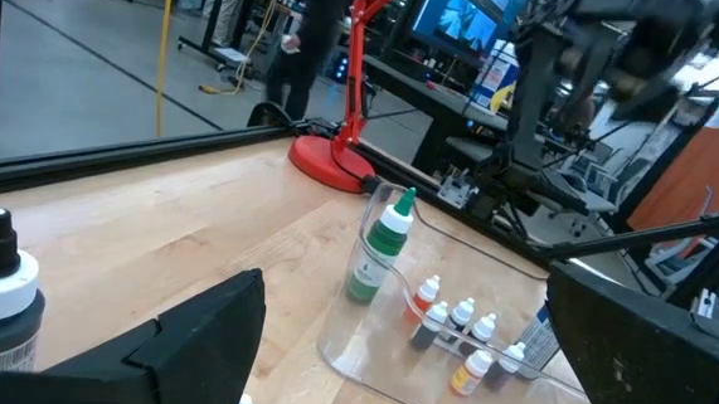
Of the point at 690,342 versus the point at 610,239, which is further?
the point at 610,239

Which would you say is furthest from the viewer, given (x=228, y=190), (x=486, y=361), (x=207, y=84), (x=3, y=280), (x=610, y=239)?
(x=207, y=84)

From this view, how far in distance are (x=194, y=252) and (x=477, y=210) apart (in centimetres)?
52.5

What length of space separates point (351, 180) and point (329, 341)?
323 millimetres

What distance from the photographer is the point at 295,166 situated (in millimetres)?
633

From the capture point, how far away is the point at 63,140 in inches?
80.25

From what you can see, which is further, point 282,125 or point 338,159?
point 282,125

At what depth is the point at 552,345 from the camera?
37.0cm

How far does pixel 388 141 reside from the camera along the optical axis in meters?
3.274

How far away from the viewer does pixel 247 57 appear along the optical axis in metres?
4.450

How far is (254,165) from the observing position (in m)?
0.574

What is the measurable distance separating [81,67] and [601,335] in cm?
363.6

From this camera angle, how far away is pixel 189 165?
49.4 centimetres

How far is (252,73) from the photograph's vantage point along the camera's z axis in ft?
14.992

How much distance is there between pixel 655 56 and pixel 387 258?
0.385 meters

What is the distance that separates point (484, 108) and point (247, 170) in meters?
0.897

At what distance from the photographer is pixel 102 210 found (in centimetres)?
35.7

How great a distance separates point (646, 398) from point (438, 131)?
3.621 ft

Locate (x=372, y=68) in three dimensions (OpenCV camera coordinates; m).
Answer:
(0.041, -0.430, 1.318)

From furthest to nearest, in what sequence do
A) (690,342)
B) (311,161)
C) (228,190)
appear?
(311,161)
(228,190)
(690,342)

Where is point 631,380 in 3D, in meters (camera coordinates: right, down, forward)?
(0.051, 0.034, 0.075)

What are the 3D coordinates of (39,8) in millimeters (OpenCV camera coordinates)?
(-2860, -1734, 3662)
